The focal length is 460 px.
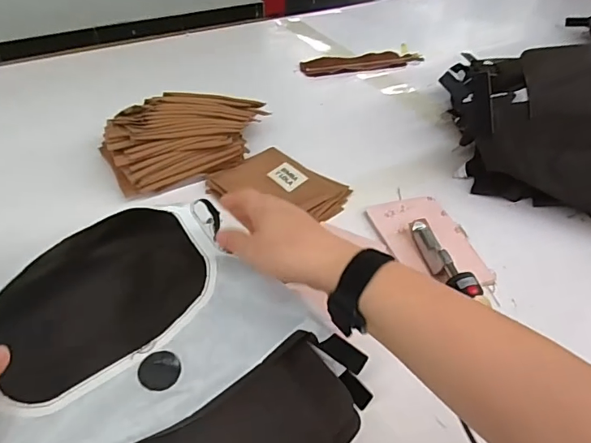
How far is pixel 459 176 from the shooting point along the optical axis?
30.00 inches

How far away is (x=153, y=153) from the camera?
2.250ft

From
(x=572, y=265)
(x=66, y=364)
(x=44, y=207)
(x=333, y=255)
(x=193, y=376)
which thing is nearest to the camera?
(x=333, y=255)

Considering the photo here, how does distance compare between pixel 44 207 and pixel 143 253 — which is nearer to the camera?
pixel 143 253

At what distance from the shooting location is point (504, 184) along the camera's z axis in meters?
0.711

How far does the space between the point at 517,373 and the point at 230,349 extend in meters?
0.265

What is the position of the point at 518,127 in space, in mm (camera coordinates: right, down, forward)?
(326, -137, 675)

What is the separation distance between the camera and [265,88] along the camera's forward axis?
3.336 feet

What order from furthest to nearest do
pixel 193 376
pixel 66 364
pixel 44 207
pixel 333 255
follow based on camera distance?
pixel 44 207
pixel 66 364
pixel 193 376
pixel 333 255

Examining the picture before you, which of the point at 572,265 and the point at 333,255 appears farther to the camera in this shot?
the point at 572,265

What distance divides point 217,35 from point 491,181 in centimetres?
78.2

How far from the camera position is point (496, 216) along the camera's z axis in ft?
2.298

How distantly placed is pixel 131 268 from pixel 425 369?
33.9cm

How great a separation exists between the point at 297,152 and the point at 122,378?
51.6 centimetres

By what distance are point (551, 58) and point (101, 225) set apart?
2.093 feet

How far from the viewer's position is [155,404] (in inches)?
16.23

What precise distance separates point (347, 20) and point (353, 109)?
1.867 feet

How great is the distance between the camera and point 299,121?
94.6cm

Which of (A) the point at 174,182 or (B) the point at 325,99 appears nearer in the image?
(A) the point at 174,182

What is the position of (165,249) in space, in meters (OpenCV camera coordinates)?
(-0.147, 0.032, 0.520)

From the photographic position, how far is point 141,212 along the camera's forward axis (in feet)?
1.617

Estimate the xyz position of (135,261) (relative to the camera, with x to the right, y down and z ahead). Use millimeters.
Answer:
(-178, 45, 513)

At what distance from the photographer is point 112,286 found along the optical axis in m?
0.512
